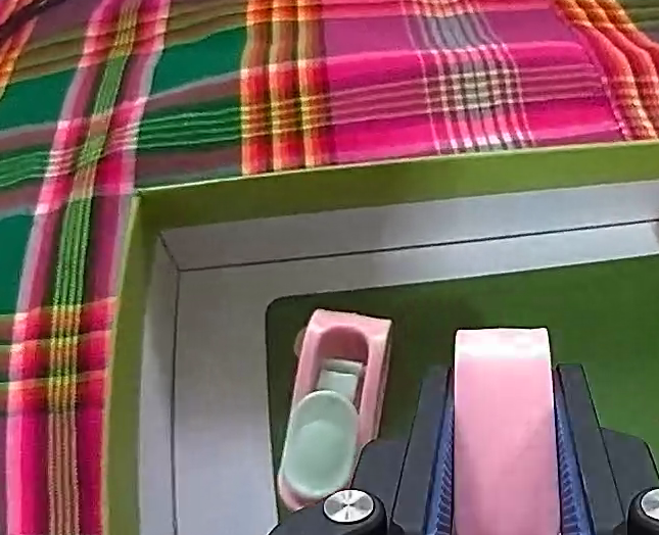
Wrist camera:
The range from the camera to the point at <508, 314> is 15.8 cm.
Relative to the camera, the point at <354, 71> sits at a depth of 20.7 cm.
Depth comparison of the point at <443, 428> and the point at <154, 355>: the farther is the point at <154, 355>.
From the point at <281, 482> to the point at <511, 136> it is 13.3 cm.
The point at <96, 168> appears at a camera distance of 20.3 cm.
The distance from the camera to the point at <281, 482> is 12.1 cm.
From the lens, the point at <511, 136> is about 19.5 cm away.
